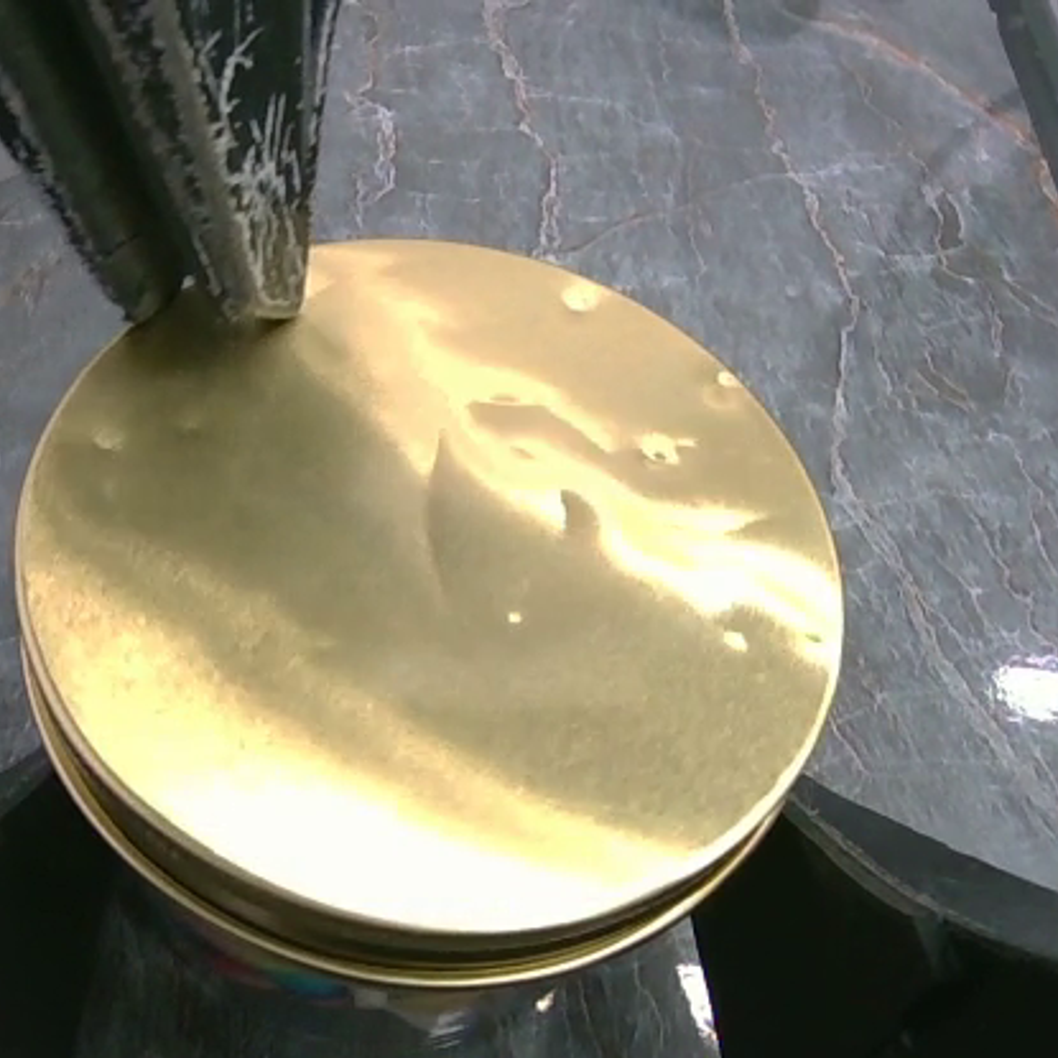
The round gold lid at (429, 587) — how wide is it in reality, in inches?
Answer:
Around 3.1in across.
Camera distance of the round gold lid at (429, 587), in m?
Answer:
Looks like 0.093m.
